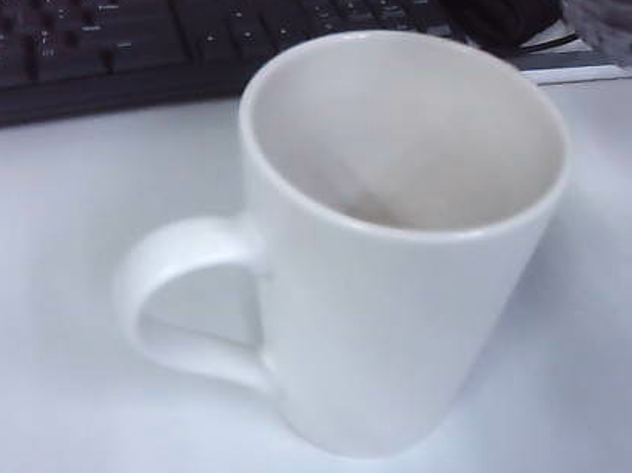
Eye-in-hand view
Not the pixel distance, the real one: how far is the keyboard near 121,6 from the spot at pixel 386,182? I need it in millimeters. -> 220
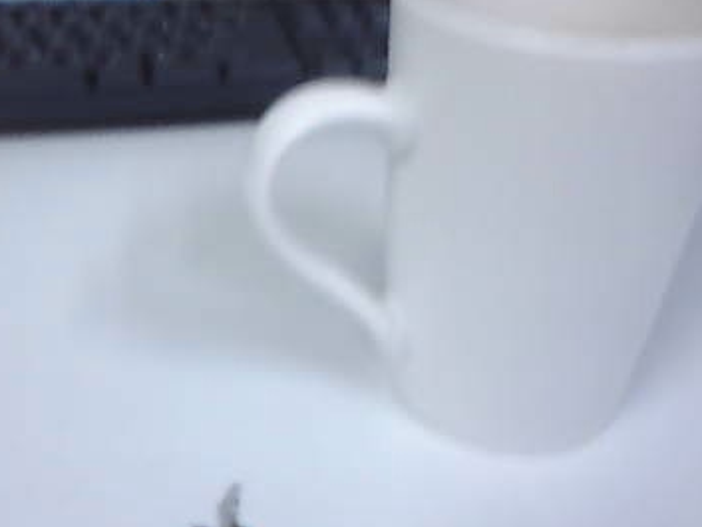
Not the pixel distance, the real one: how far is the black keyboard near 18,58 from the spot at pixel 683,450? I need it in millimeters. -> 320
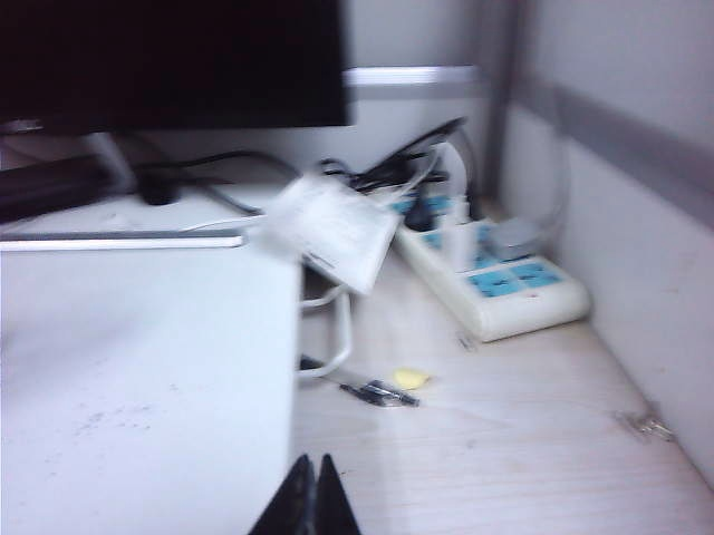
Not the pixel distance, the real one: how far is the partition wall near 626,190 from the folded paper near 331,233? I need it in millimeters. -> 234
